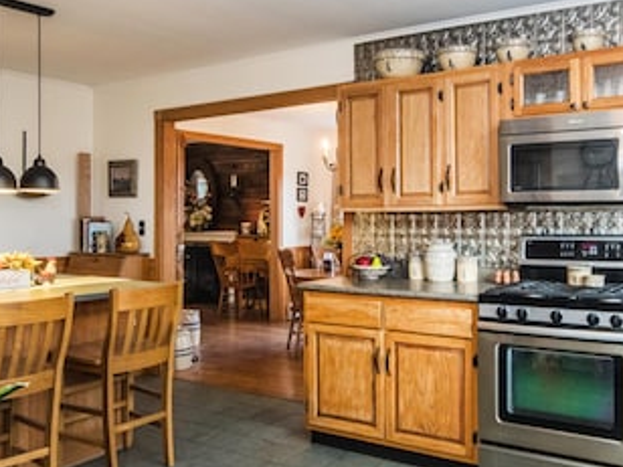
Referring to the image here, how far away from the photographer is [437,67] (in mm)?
3752

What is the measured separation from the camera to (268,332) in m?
7.00

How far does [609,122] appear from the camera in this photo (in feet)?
9.32

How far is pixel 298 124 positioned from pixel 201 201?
2.20 metres

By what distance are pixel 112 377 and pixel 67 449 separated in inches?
24.8

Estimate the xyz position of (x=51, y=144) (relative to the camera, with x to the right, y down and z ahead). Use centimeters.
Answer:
(-213, -75, 564)

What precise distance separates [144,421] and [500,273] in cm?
195

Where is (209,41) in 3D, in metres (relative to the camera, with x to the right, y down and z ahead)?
(-0.65, -1.27, 4.34)

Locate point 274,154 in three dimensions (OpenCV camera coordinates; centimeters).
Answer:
(-43, -97, 802)

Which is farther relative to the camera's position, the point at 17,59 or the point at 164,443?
the point at 17,59

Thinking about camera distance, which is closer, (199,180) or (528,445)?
(528,445)

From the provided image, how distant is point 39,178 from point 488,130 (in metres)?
2.63

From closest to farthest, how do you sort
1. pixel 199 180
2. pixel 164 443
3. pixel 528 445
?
1. pixel 528 445
2. pixel 164 443
3. pixel 199 180

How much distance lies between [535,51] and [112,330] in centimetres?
261

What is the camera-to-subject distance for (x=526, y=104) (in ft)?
10.3

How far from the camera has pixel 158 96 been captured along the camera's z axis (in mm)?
5425

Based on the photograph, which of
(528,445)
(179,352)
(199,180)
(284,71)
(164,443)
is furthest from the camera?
(199,180)

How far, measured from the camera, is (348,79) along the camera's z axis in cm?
422

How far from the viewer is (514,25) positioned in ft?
11.6

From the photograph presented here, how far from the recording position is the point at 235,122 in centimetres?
728

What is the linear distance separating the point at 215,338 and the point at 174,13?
376cm

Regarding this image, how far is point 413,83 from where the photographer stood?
3.48 meters

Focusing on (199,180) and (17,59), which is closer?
(17,59)
